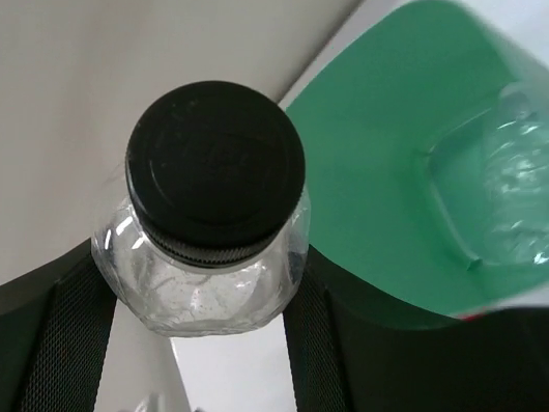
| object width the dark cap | 3 cm. |
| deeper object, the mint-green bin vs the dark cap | The mint-green bin. |
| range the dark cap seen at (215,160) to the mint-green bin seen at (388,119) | 37 cm. |
